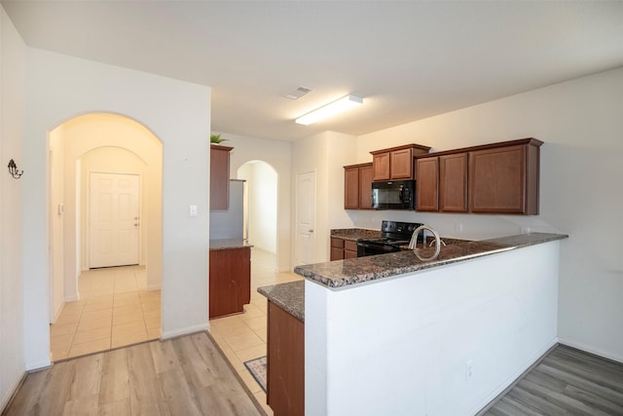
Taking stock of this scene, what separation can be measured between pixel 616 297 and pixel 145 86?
16.3 ft

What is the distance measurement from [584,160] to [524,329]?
1.81m

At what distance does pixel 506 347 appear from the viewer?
220cm

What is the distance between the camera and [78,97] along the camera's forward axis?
255 centimetres

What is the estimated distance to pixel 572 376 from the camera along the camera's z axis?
2412 mm

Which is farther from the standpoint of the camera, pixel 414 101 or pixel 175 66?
pixel 414 101

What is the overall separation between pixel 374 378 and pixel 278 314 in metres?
0.64

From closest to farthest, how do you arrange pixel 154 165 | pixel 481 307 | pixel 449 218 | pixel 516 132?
1. pixel 481 307
2. pixel 516 132
3. pixel 449 218
4. pixel 154 165

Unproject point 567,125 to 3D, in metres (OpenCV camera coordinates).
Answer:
(2.65, -0.86, 2.94)

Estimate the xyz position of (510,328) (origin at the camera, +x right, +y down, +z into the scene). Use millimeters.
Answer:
(1570, 952, 2232)

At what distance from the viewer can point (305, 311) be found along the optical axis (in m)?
1.34

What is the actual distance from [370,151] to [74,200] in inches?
184

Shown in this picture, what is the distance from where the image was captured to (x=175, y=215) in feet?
9.75

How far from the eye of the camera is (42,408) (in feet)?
6.37

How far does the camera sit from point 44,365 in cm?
239

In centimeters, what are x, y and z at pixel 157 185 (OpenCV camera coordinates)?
(-250, -36, 458)

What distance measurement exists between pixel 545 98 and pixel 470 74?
1039 mm

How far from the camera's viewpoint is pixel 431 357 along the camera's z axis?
158 cm

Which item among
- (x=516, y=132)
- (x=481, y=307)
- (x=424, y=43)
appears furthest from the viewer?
(x=516, y=132)

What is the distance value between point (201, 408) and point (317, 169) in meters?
4.03

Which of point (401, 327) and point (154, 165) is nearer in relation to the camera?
point (401, 327)

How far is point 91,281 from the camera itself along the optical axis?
201 inches

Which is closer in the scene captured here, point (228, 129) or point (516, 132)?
point (516, 132)
